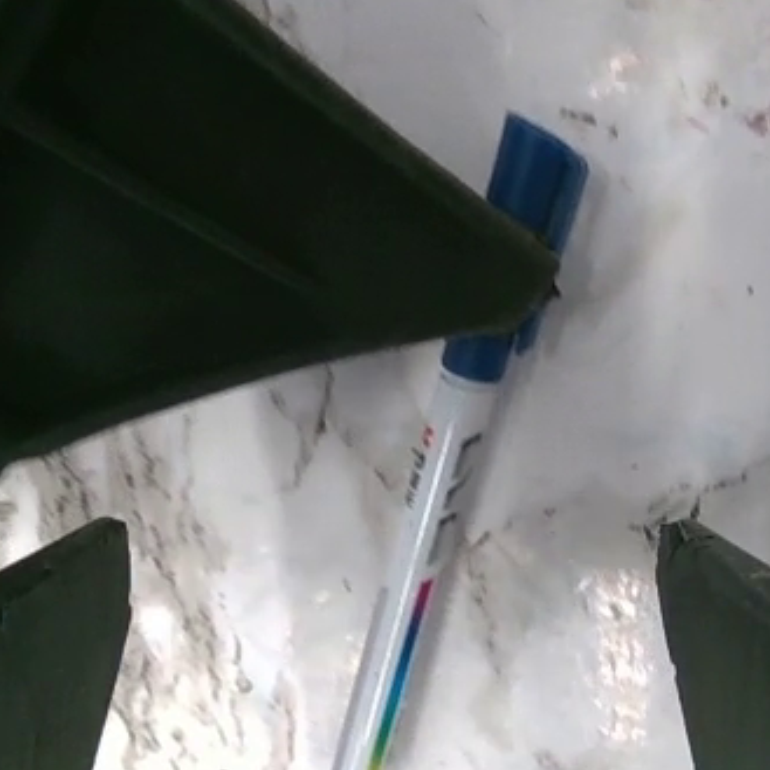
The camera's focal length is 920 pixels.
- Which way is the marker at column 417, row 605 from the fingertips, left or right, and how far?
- Right: 3 mm
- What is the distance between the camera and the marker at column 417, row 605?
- 179 mm
